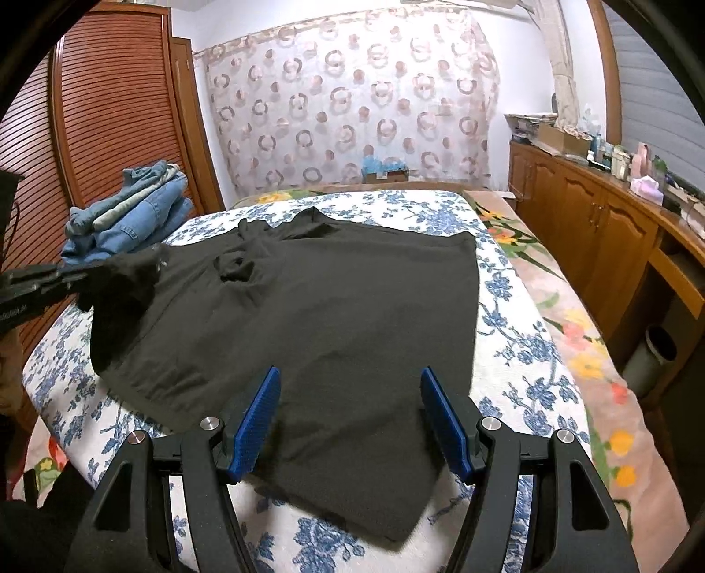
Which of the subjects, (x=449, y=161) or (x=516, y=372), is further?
(x=449, y=161)

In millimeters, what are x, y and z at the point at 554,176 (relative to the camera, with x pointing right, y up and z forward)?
(1171, 719, 1119)

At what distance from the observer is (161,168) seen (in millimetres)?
378

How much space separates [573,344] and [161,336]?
0.699m

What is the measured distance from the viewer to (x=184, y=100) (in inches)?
37.94

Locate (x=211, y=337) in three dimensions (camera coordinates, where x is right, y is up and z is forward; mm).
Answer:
(-104, -27, 189)

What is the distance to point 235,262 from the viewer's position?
0.270 metres

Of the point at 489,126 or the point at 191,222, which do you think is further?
the point at 489,126

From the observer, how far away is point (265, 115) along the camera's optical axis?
1.723 meters

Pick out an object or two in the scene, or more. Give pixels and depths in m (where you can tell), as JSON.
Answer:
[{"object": "wooden slatted wardrobe", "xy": [101, 132]}, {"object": "blue-flowered sheet", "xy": [520, 335], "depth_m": 0.164}, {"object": "floral blanket", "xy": [568, 326], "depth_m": 0.483}]

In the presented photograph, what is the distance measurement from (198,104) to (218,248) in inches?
87.29

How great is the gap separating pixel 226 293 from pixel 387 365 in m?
0.158

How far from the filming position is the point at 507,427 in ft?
0.227

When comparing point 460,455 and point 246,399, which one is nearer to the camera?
point 460,455

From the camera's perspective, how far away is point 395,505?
0.095 m

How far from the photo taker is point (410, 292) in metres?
0.208

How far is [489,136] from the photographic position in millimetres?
1583

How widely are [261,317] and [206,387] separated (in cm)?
6.8
